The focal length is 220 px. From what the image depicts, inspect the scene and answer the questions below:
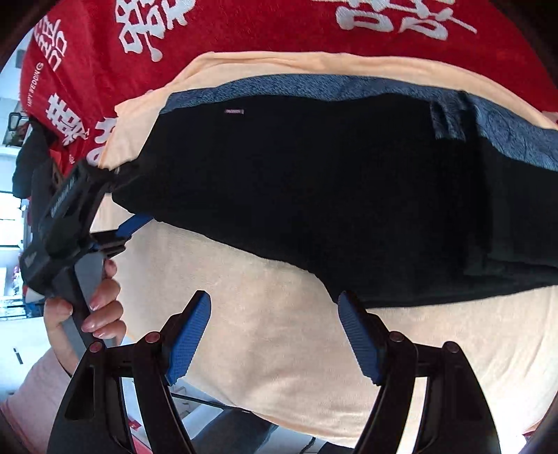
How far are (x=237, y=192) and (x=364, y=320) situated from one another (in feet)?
0.491

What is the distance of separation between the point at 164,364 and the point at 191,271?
168mm

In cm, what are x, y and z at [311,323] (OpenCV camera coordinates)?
(3.3, 7.4, 17.6)

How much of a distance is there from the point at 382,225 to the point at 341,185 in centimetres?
4.5

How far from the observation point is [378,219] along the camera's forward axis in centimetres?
14.5

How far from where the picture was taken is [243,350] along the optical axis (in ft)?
0.660

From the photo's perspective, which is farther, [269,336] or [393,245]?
[269,336]

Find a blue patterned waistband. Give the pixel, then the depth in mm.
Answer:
(328, 87), 178 mm

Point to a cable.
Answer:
(209, 403)

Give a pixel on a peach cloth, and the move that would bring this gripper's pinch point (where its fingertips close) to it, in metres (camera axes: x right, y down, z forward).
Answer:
(279,349), offset (0.004, 0.069, 0.057)

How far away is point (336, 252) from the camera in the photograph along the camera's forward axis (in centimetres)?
15.7

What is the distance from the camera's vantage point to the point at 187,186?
0.208 metres

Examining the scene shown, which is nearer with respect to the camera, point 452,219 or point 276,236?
point 452,219

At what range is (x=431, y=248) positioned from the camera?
0.117 meters

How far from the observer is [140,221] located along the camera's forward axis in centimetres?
22.4

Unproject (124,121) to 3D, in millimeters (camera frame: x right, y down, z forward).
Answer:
(-332, -260, 337)

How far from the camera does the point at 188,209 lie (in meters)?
0.205

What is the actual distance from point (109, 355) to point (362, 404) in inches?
7.91

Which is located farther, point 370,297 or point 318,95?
point 318,95

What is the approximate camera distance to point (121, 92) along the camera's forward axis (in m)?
0.300
